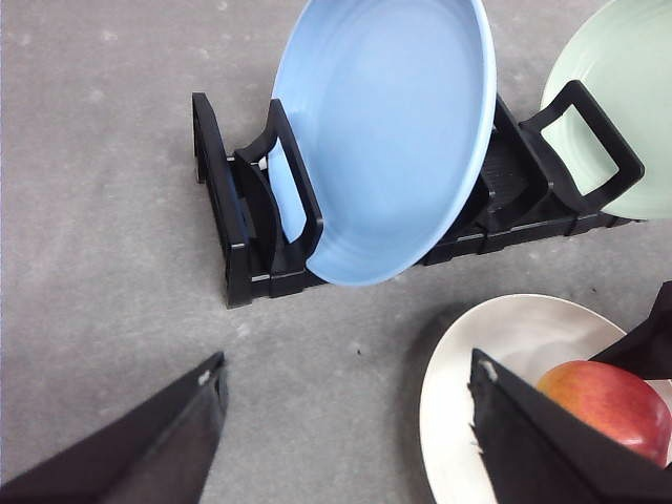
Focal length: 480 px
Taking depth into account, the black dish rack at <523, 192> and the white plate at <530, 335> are 0.112 m apart.
